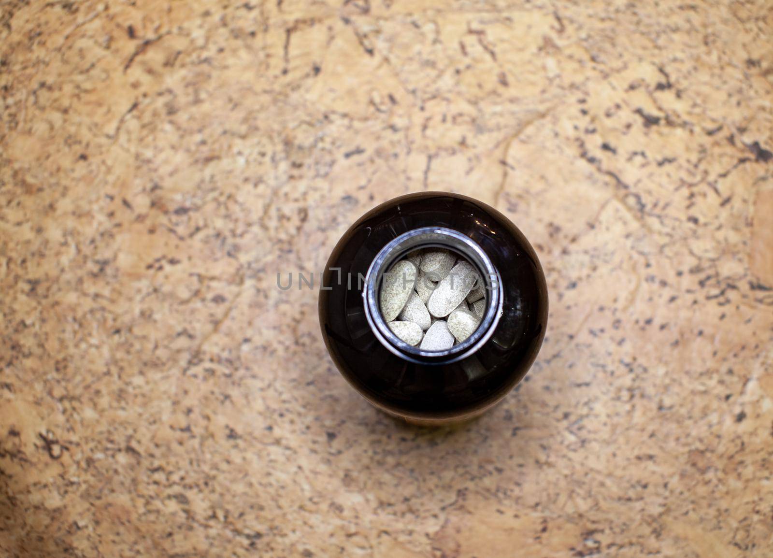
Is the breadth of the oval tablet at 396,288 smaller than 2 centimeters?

Yes

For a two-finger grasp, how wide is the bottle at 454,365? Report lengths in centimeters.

7.0 centimeters

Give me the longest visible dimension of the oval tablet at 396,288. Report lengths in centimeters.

1.9 centimeters

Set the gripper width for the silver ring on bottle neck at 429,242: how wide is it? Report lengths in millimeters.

40 millimeters

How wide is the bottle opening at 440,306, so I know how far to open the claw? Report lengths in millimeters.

40 millimeters

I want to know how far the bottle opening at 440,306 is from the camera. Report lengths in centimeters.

30.5 centimeters

